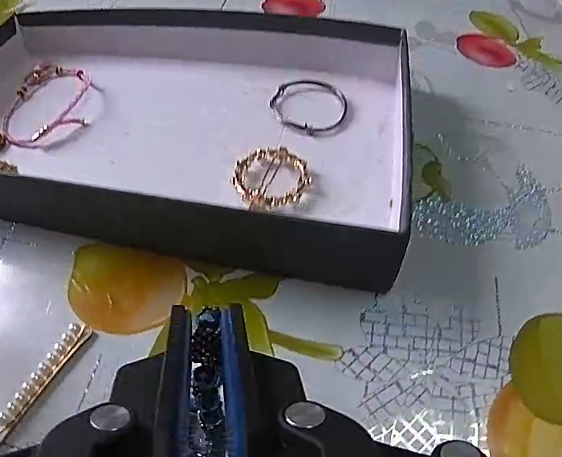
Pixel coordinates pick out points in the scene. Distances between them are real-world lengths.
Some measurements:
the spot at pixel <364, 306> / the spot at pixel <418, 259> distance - 1.5 inches
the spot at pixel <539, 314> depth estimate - 8.1 inches
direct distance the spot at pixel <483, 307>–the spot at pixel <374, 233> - 2.8 inches
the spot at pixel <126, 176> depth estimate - 10.0 inches
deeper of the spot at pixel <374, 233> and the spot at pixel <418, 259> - the spot at pixel <418, 259>
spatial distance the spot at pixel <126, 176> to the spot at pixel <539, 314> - 8.6 inches
